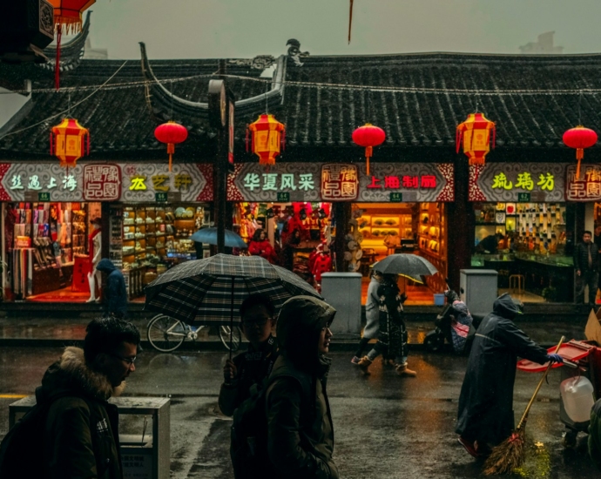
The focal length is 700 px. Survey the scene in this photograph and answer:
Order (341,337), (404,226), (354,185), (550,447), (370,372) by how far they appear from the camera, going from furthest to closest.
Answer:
1. (404,226)
2. (354,185)
3. (341,337)
4. (370,372)
5. (550,447)

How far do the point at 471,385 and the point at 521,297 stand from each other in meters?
10.3

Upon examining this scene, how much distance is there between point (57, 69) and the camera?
560 centimetres

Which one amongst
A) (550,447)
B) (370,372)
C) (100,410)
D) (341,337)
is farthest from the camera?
(341,337)

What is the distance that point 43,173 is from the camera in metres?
16.0

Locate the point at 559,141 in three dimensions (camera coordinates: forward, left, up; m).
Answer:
(14.95, -5.50, 2.08)

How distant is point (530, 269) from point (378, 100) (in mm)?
5507

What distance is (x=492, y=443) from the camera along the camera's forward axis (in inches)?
268

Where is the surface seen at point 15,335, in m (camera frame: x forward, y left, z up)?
(13.58, 5.50, -1.85)

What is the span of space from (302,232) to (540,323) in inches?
240

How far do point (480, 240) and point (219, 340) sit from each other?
6.90 m

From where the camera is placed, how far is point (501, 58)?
63.6 ft

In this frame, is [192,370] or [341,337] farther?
[341,337]

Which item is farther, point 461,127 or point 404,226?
point 404,226

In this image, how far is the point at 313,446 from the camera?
3.21 meters

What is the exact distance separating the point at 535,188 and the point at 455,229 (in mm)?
1960

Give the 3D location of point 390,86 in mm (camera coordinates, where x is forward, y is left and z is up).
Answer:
(18438, -2359, 3999)

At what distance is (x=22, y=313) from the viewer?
16266mm

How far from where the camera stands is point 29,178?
632 inches

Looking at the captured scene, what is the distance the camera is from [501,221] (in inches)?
648

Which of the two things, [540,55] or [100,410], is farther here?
[540,55]

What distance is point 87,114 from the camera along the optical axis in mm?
17297

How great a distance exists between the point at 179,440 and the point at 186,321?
2542 millimetres
